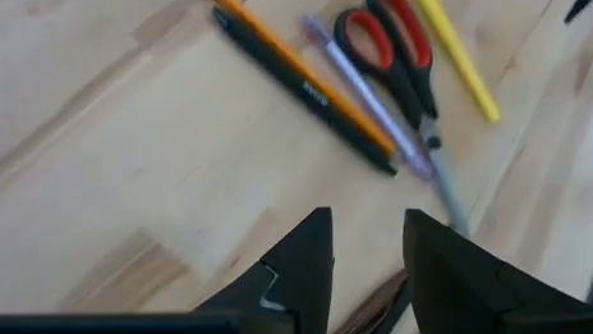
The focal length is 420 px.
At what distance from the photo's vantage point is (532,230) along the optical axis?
0.330 m

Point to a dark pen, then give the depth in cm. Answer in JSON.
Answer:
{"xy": [300, 86], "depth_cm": 24.9}

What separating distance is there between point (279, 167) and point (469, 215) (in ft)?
0.509

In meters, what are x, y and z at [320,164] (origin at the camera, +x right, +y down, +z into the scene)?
(0.015, -0.002, 0.259)

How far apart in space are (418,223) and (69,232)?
0.531 ft

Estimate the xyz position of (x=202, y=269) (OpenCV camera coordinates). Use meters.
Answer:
(-0.047, 0.052, 0.216)

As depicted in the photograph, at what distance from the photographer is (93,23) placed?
20.9cm

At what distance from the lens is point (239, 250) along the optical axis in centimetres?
22.7

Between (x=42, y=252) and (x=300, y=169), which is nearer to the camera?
(x=42, y=252)

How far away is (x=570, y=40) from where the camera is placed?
40.2 centimetres

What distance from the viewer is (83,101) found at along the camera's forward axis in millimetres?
202

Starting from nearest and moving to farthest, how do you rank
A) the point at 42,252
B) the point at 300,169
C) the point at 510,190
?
1. the point at 42,252
2. the point at 300,169
3. the point at 510,190

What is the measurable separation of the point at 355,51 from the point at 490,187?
0.154m

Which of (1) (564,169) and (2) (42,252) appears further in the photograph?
(1) (564,169)

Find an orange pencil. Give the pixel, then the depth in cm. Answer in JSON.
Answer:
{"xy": [263, 28], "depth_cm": 24.3}

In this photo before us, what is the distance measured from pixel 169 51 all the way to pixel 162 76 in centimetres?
1.4

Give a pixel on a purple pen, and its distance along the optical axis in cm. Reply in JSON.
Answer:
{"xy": [364, 99], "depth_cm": 27.2}

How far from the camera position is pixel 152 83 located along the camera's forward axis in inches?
8.59

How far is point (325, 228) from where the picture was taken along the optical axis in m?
0.092

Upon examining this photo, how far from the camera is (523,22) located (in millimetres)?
369
